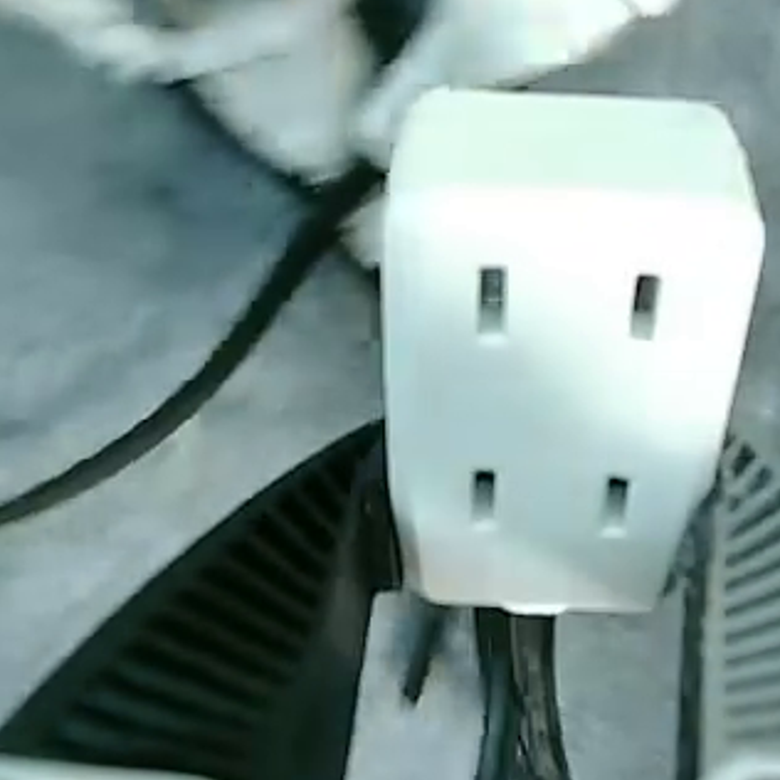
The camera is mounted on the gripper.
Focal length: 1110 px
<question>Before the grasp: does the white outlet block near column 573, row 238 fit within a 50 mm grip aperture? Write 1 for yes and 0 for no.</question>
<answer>1</answer>
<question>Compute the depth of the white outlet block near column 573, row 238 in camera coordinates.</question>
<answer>approximately 99 mm</answer>
